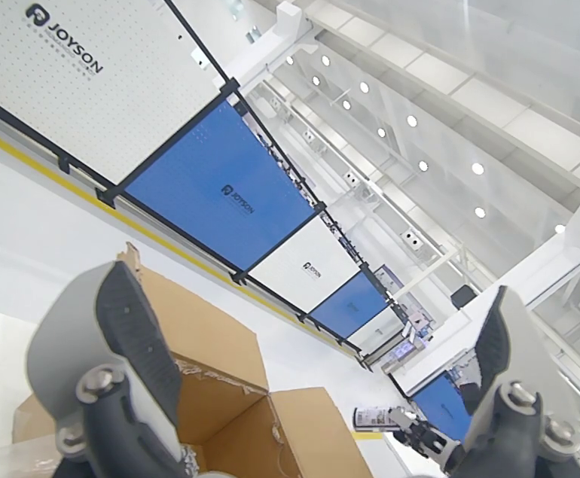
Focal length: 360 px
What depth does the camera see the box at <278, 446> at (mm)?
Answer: 521mm
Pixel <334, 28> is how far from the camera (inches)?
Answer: 393.0in
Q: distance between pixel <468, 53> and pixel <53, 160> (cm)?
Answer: 942.5cm
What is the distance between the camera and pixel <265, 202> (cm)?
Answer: 329.2cm
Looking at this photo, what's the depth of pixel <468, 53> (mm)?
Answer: 8610mm
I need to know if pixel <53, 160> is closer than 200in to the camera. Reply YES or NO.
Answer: YES
